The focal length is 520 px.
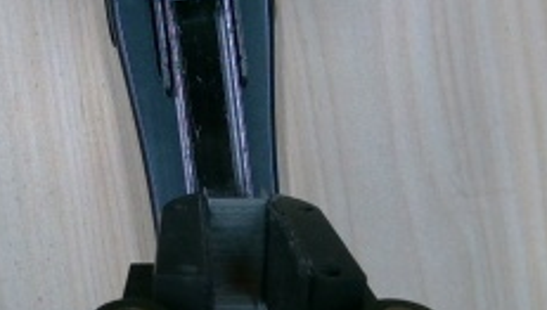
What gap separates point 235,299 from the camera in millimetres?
100

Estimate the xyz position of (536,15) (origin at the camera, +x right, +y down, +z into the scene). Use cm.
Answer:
(8.7, -4.6, 19.5)

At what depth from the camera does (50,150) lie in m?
0.166

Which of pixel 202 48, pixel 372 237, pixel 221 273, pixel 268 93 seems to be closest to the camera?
pixel 221 273

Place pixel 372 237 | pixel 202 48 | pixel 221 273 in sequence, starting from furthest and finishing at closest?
pixel 372 237 > pixel 202 48 > pixel 221 273

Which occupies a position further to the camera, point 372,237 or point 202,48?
point 372,237

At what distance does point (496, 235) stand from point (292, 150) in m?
0.077

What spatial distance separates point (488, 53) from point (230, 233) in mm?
131

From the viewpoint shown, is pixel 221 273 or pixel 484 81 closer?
pixel 221 273

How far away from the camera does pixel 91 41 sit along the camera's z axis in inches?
6.69

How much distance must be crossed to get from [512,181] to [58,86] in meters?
0.159

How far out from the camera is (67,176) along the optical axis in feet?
0.546

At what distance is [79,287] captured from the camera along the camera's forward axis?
0.165 meters

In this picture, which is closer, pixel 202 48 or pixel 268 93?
pixel 202 48

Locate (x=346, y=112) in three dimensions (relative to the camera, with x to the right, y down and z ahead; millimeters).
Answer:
(24, -14, 183)

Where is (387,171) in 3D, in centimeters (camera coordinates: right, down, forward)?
(3.8, 0.6, 18.4)

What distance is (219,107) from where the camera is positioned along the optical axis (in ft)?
0.453

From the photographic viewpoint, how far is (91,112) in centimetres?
16.9

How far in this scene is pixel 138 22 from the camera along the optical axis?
5.97 inches

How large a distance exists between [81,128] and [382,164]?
0.103m

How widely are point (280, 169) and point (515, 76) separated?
8.6 cm

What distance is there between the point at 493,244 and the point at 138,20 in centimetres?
14.0

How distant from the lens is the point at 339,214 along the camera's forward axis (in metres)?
0.181
